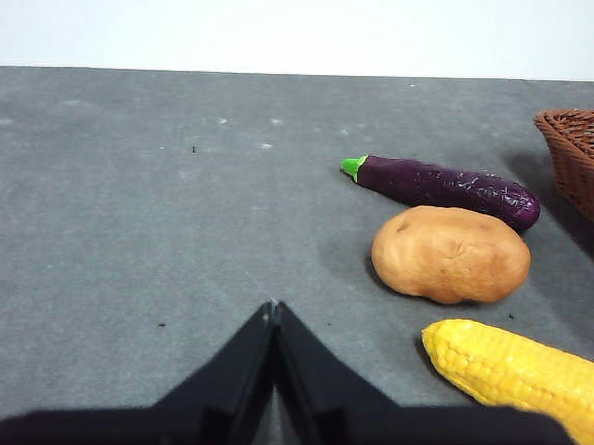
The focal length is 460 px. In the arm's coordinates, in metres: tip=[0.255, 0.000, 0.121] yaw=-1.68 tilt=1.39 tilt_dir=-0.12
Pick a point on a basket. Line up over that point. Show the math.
Basket: pixel (575, 122)
Going straight down, the gripper lands: below the image
Offset right in the image ≈ 0.290 m
Offset up in the image ≈ 0.333 m
Image right, in the arm's axes = (cos(yaw), sin(yaw)) = (cos(-1.68), sin(-1.68)) = (-0.109, -0.994)
Image up, in the arm's axes = (-sin(yaw), cos(yaw)) = (0.994, -0.109)
Move = offset right × image right + offset up × image up = 0.290 × (-0.109, -0.994) + 0.333 × (0.994, -0.109) = (0.299, -0.325) m
New position = tip + move = (0.255, 0.000) + (0.299, -0.325) = (0.554, -0.325) m
Length of the move = √(0.299² + (-0.325)²) = 0.442 m
Lined up before moving (within 0.02 m)? 0.442 ≥ 0.02, so no
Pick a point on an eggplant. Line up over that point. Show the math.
Eggplant: pixel (412, 181)
Going straight down, the gripper lands: below the image
Offset right in the image ≈ 0.122 m
Offset up in the image ≈ 0.257 m
Image right, in the arm's axes = (cos(yaw), sin(yaw)) = (cos(-1.68), sin(-1.68)) = (-0.109, -0.994)
Image up, in the arm's axes = (-sin(yaw), cos(yaw)) = (0.994, -0.109)
Move = offset right × image right + offset up × image up = 0.122 × (-0.109, -0.994) + 0.257 × (0.994, -0.109) = (0.242, -0.149) m
New position = tip + move = (0.255, 0.000) + (0.242, -0.149) = (0.497, -0.149) m
Length of the move = √(0.242² + (-0.149)²) = 0.284 m
Lined up before moving (within 0.02 m)? 0.284 ≥ 0.02, so no
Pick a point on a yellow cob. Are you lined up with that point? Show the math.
Yellow cob: pixel (504, 368)
Going straight down, the gripper lands: below the image
Offset right in the image ≈ 0.114 m
Offset up in the image ≈ 0.057 m
Image right, in the arm's axes = (cos(yaw), sin(yaw)) = (cos(-1.68), sin(-1.68)) = (-0.109, -0.994)
Image up, in the arm's axes = (-sin(yaw), cos(yaw)) = (0.994, -0.109)
Move = offset right × image right + offset up × image up = 0.114 × (-0.109, -0.994) + 0.057 × (0.994, -0.109) = (0.044, -0.120) m
New position = tip + move = (0.255, 0.000) + (0.044, -0.120) = (0.299, -0.120) m
Length of the move = √(0.044² + (-0.120)²) = 0.128 m
Lined up (within 0.02 m)? 0.128 ≥ 0.02, so no
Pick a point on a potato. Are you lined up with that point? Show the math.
Potato: pixel (448, 255)
Going straight down, the gripper lands: below the image
Offset right in the image ≈ 0.108 m
Offset up in the image ≈ 0.128 m
Image right, in the arm's axes = (cos(yaw), sin(yaw)) = (cos(-1.68), sin(-1.68)) = (-0.109, -0.994)
Image up, in the arm's axes = (-sin(yaw), cos(yaw)) = (0.994, -0.109)
Move = offset right × image right + offset up × image up = 0.108 × (-0.109, -0.994) + 0.128 × (0.994, -0.109) = (0.115, -0.121) m
New position = tip + move = (0.255, 0.000) + (0.115, -0.121) = (0.370, -0.121) m
Length of the move = √(0.115² + (-0.121)²) = 0.167 m
Lined up (within 0.02 m)? 0.167 ≥ 0.02, so no
